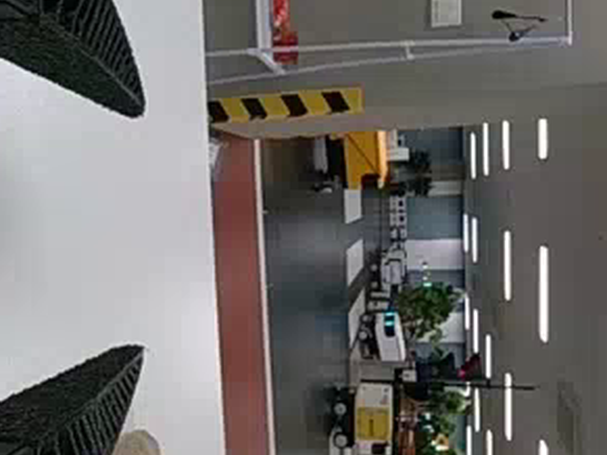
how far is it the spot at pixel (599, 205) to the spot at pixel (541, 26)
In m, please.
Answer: 3.03
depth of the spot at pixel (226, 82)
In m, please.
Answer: 2.06
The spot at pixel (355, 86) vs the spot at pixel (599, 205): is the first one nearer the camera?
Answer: yes
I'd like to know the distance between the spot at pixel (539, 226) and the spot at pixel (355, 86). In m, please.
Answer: 5.16
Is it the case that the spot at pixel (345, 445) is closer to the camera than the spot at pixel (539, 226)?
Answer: yes
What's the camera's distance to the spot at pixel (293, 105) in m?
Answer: 2.04
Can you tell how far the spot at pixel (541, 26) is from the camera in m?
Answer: 1.73
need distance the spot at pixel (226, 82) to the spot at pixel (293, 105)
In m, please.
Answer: 0.32
